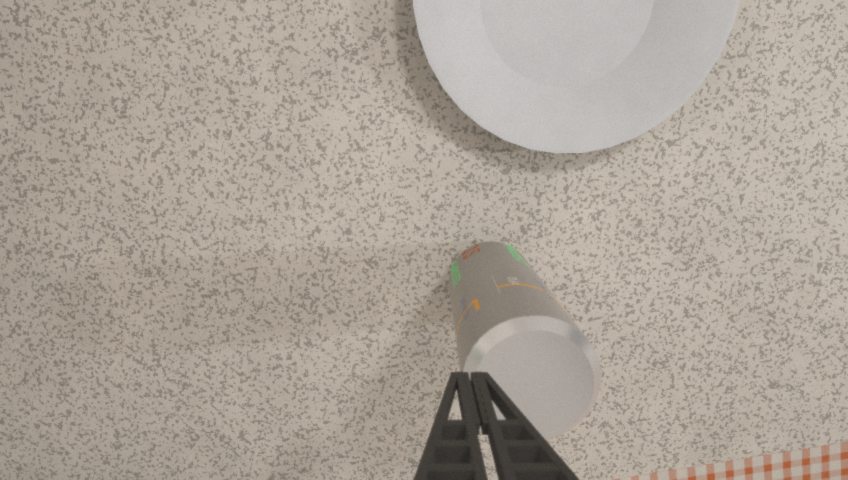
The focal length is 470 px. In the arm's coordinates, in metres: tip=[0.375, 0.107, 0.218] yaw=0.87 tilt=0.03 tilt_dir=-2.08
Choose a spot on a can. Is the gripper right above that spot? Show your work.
Can: at (522, 338)
Going straight down, the gripper lands at: (448, 256)
Error right in the image ≈ 0.020 m
Error up in the image ≈ 0.004 m
Image right, in the arm's axes = (cos(yaw), sin(yaw)) = (cos(0.87), sin(0.87)) = (0.645, 0.764)
Image up, in the arm's axes = (-sin(yaw), cos(yaw)) = (-0.764, 0.645)
Move = error right · image right + error up · image up = 0.020 · (0.645, 0.764) + 0.004 · (-0.764, 0.645) = (0.010, 0.018) m
New position = tip + move = (0.375, 0.107) + (0.010, 0.018) = (0.385, 0.125) m
Length of the move = √(0.010² + 0.018²) = 0.021 m
Lined up (within 0.02 m)? 0.021 ≥ 0.02, so no
